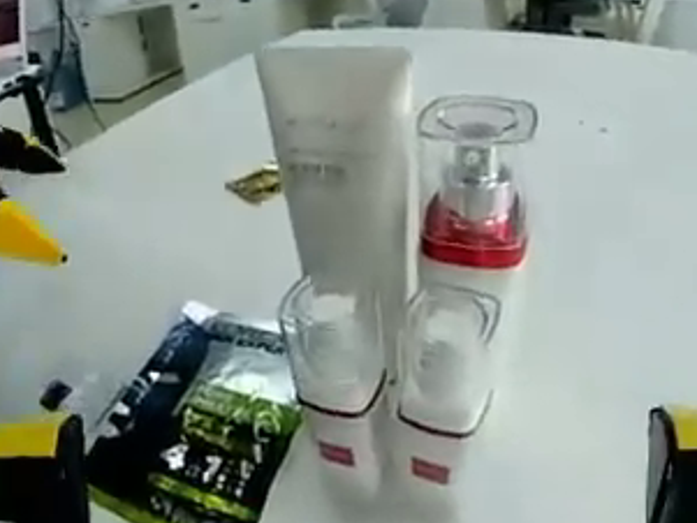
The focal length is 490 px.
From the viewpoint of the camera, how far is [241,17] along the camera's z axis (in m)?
2.540

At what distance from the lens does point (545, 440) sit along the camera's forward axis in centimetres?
22.9

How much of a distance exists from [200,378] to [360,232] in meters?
0.160

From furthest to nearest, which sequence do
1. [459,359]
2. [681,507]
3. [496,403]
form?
[496,403] > [459,359] > [681,507]

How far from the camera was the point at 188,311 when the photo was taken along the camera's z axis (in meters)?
0.336

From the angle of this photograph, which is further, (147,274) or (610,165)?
(610,165)

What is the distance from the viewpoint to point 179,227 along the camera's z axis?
1.437ft

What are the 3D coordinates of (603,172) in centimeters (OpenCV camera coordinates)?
(25.9, -8.5, 44.4)

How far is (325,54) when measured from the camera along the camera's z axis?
157 mm

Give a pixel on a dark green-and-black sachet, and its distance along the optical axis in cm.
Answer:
(195, 433), 25.3 cm

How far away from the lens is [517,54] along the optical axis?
0.845 meters

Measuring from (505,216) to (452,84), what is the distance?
60.9cm

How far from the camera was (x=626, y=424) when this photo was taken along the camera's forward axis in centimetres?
22.5

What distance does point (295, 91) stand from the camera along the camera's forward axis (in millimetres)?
168

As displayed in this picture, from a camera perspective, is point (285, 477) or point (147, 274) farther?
point (147, 274)

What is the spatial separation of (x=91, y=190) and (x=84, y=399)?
0.332 meters

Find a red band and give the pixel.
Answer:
(475, 253)

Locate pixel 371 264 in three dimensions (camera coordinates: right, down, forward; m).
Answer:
(0.009, 0.001, 0.192)

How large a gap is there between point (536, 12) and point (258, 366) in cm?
348.9
